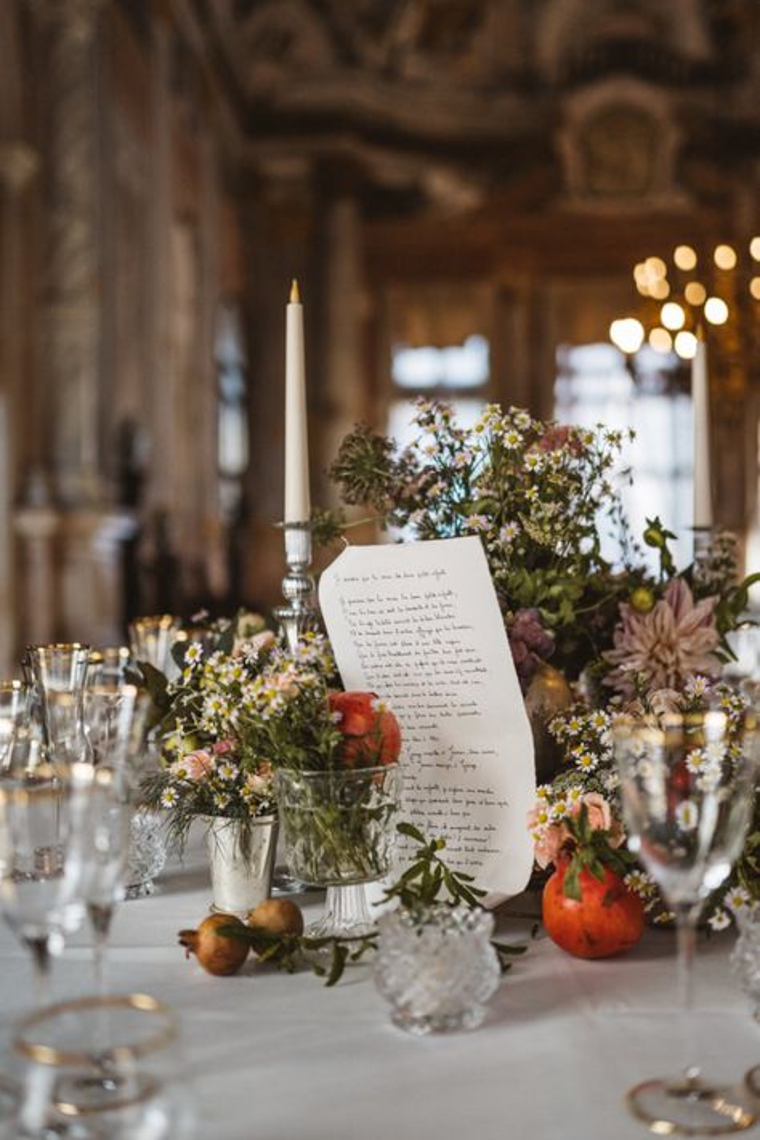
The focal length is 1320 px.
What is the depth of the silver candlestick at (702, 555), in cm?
206.6
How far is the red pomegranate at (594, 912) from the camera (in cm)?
144.5
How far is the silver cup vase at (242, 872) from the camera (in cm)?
160.5
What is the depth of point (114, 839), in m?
1.11
